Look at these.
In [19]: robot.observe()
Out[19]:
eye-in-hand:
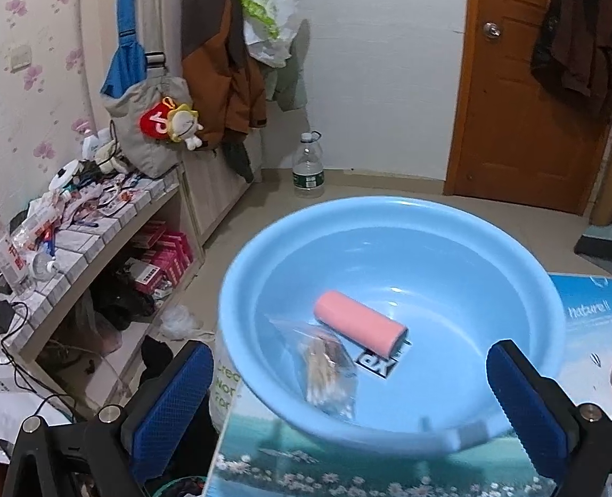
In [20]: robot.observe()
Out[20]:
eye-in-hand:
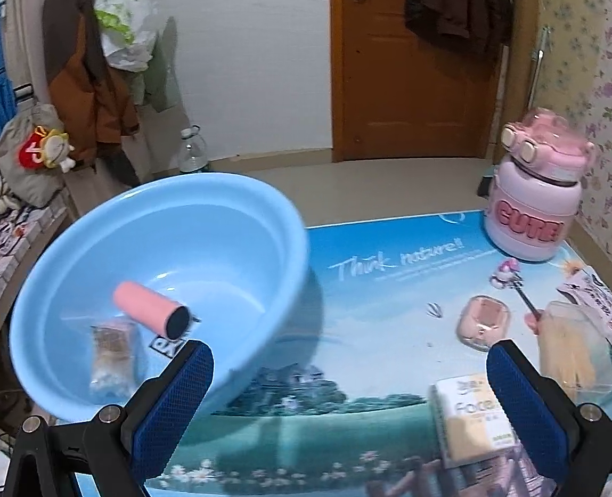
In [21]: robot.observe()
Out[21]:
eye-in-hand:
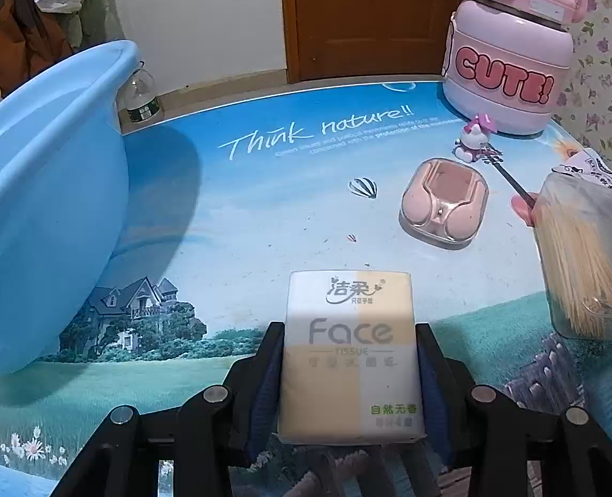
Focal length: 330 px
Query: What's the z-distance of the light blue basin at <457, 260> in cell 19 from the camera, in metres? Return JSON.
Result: {"value_m": 0.293}
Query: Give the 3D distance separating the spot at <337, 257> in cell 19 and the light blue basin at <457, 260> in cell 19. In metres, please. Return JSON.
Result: {"value_m": 0.119}
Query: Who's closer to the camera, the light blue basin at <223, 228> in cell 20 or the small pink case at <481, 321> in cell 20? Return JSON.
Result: {"value": "small pink case"}
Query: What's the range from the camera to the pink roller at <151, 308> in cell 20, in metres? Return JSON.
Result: {"value_m": 0.267}
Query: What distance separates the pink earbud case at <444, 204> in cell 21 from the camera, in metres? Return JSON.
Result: {"value_m": 0.138}
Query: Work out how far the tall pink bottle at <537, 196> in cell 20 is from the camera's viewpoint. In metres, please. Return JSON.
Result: {"value_m": 0.257}
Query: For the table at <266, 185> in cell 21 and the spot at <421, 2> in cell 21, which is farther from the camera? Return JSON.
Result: {"value": "spot at <421, 2> in cell 21"}
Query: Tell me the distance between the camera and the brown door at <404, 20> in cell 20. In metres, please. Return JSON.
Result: {"value_m": 1.185}
